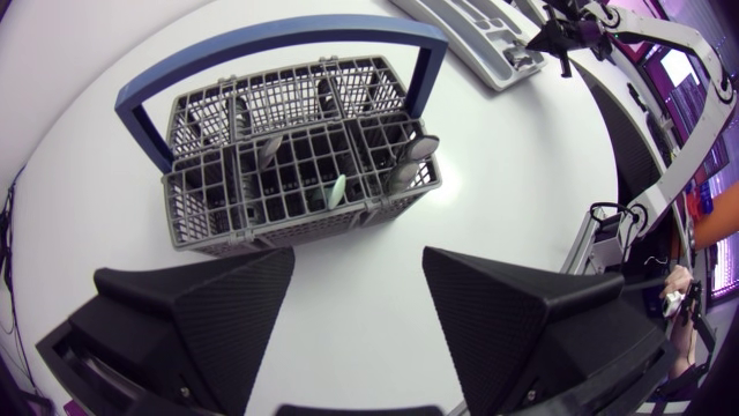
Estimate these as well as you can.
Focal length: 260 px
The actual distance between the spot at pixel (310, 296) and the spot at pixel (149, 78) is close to 25 centimeters.
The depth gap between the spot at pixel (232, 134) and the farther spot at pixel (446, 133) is 18 centimeters.
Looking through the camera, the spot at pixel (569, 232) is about 34 centimeters away.
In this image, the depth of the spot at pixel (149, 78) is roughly 10 centimeters.
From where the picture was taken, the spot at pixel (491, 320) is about 6 centimeters away.
